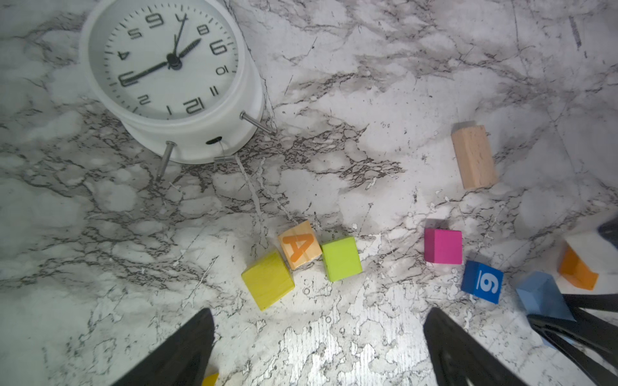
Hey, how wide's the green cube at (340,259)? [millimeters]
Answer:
31 mm
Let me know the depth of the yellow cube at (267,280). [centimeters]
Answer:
16.1 cm
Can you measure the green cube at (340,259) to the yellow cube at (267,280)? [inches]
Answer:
2.5 in
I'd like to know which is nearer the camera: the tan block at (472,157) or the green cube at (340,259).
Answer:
The green cube
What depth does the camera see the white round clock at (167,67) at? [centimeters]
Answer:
14.9 cm
